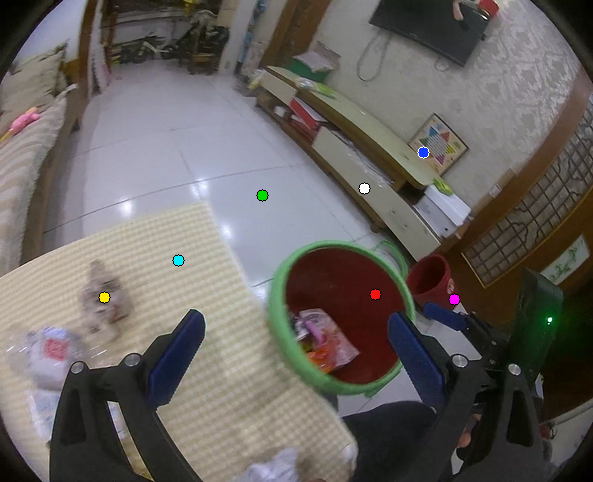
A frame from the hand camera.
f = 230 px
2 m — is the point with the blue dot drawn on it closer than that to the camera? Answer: Yep
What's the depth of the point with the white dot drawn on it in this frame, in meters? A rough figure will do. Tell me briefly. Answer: Estimated at 1.17 m.
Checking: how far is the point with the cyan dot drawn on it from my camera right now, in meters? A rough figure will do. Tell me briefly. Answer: Estimated at 0.29 m.
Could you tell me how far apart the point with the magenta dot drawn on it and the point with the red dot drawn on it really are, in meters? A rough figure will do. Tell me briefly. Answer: Estimated: 0.75 m.
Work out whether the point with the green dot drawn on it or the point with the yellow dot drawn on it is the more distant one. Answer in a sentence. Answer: The more distant is the point with the green dot drawn on it.
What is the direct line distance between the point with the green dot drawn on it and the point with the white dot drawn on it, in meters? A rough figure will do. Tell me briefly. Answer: Just about 0.54 m.
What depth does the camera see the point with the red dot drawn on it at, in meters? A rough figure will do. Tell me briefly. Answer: Depth: 0.41 m.
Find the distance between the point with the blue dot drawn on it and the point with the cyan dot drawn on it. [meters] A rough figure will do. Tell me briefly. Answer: Approximately 1.40 m.
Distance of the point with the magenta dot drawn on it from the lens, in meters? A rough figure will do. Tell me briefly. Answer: Somewhere near 0.86 m.
